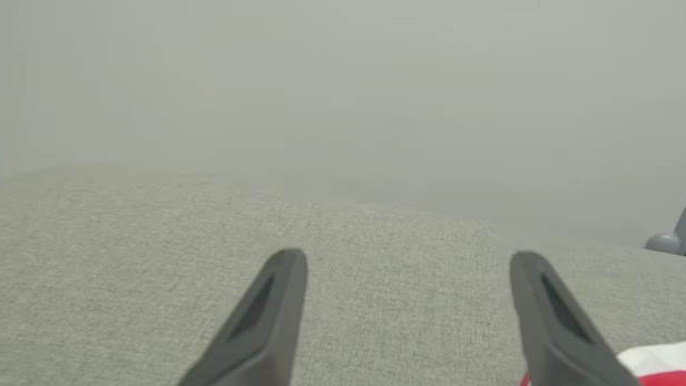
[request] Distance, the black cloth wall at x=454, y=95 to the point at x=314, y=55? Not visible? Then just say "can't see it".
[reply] can't see it
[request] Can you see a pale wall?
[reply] Yes
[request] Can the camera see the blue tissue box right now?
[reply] No
